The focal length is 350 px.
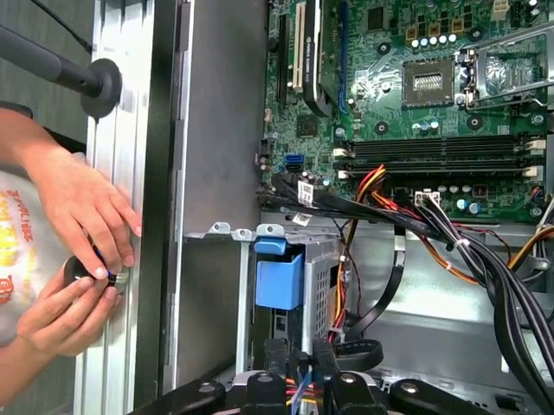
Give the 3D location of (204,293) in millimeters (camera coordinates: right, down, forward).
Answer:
(-56, 66, 274)

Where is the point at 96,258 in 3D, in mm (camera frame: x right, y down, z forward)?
(-207, 56, 396)

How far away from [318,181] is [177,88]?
0.527 feet

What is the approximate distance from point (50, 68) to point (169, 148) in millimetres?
317

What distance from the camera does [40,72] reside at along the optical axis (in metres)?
0.409

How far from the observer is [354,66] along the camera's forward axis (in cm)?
32.5

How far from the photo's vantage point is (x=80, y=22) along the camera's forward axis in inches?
64.52

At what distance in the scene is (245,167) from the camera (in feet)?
1.078

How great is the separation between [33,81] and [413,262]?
7.270 ft

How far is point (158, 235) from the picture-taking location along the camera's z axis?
21.0cm

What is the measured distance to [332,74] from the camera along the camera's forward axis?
0.964 feet

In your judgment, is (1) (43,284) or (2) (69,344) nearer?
(2) (69,344)

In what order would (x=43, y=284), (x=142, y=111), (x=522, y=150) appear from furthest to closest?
(x=43, y=284), (x=142, y=111), (x=522, y=150)

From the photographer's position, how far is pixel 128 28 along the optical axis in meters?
0.471

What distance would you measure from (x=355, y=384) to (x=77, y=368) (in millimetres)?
513

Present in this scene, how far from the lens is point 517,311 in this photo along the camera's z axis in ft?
0.666

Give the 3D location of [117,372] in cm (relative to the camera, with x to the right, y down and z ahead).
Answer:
(-21.0, 21.5, 45.3)

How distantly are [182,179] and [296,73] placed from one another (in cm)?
18.2

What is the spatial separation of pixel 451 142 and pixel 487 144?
2.7 centimetres

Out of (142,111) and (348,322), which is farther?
(142,111)

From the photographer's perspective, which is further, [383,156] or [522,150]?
[383,156]

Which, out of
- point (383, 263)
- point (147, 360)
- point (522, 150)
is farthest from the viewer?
point (383, 263)

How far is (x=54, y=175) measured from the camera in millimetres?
438
